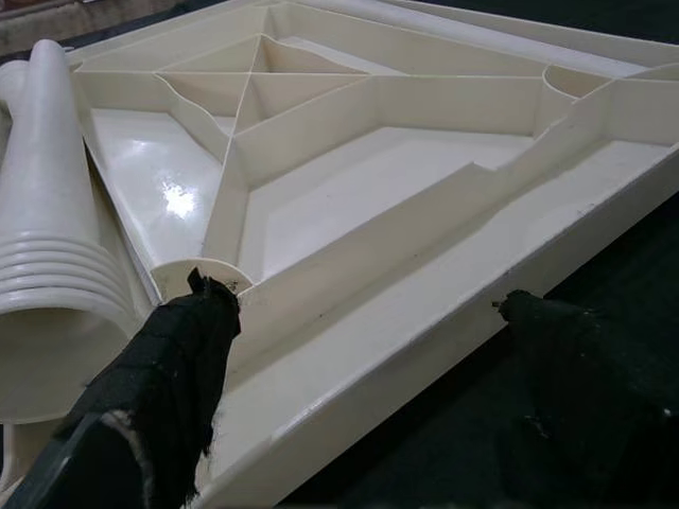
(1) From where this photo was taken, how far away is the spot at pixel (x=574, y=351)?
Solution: 0.076 m
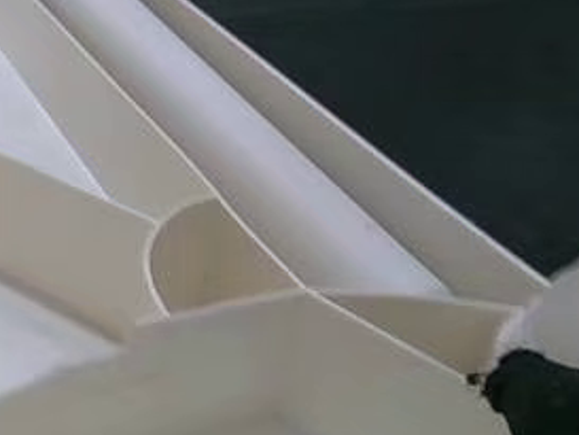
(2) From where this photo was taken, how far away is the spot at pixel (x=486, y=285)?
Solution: 0.215 m
